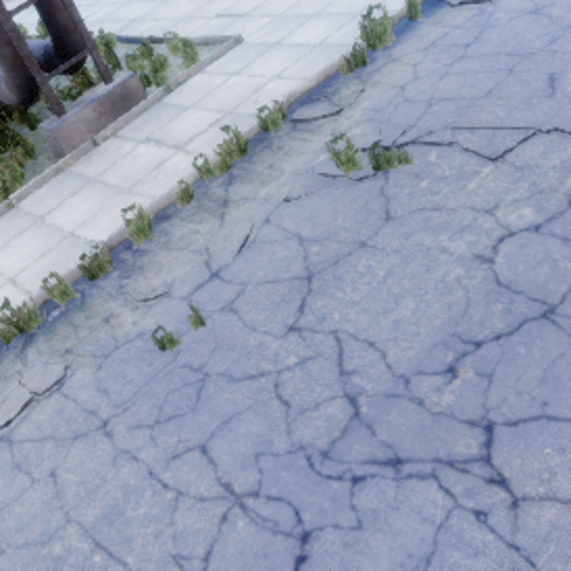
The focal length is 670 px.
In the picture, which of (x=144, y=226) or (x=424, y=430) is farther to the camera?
(x=144, y=226)

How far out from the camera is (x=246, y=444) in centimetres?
502

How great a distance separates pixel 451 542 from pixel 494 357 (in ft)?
4.90

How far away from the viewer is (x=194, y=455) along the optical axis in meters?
5.10

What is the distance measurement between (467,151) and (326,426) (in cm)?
358

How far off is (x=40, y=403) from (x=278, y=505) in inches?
115

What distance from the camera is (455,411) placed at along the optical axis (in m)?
4.65

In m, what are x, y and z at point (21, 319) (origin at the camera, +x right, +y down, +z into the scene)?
(-2.91, 0.39, 7.16)

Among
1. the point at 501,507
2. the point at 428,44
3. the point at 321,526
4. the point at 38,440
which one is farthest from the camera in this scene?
the point at 428,44

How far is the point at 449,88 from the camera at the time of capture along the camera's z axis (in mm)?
8250

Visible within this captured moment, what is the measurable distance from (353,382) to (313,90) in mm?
5585

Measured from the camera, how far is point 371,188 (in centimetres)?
716

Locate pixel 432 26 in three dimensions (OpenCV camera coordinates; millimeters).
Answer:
(2028, -3606, 9819)

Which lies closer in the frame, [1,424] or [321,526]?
[321,526]

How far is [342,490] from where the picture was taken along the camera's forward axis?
4.44m

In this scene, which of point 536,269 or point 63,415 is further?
point 63,415

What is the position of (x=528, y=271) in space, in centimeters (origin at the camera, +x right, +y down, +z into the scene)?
(192, -9, 547)

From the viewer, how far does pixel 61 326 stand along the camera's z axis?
7152 mm

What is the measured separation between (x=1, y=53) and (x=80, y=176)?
222cm

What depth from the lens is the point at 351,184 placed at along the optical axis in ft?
24.1

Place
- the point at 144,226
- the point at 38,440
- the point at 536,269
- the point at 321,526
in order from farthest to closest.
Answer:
the point at 144,226 > the point at 38,440 > the point at 536,269 > the point at 321,526

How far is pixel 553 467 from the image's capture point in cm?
411

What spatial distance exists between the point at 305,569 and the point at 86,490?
2050 millimetres
